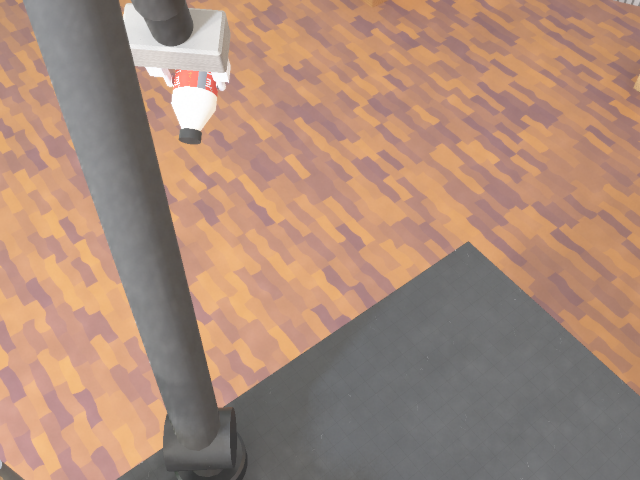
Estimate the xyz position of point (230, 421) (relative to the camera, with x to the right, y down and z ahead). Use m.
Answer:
(-0.108, 0.220, 0.797)

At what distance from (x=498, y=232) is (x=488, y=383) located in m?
1.335

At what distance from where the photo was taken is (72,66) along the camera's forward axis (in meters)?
0.420

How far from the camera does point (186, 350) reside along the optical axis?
65.1cm

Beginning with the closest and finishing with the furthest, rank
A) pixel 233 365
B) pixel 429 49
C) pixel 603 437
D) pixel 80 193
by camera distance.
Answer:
pixel 603 437, pixel 233 365, pixel 80 193, pixel 429 49

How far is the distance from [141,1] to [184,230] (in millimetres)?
1642

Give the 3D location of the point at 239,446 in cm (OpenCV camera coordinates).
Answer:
(-10.7, 27.4, 87.5)

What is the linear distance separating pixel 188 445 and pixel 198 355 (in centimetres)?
16.1

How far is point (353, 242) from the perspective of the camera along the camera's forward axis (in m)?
2.208

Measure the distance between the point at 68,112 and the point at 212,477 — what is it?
0.563 metres

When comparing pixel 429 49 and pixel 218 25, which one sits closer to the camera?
pixel 218 25

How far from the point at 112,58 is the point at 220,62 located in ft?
1.144

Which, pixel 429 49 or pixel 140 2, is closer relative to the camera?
pixel 140 2

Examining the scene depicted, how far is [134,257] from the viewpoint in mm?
545

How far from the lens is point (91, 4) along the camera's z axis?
39.9 centimetres

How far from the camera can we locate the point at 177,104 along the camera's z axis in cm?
88.1

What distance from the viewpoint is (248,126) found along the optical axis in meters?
2.543

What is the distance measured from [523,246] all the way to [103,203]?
1884 mm

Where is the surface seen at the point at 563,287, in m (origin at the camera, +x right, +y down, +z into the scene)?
(0.775, 0.151, 2.093)

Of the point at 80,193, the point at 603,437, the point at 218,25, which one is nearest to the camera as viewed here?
the point at 218,25

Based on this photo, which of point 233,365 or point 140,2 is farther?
point 233,365

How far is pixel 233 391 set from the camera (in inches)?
74.65

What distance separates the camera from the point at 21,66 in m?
2.772
